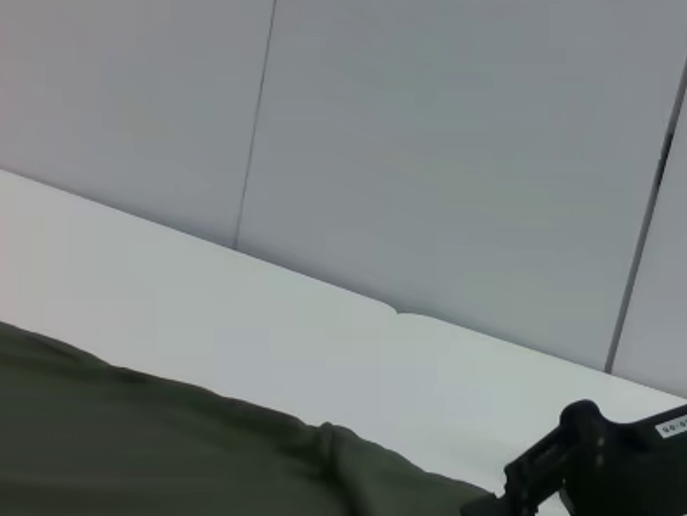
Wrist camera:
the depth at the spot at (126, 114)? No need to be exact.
43 in.
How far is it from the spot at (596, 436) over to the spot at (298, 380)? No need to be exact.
11 in.
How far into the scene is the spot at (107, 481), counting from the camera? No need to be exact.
21 in.
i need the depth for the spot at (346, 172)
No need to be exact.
38 in.
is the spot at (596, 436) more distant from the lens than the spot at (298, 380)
No.
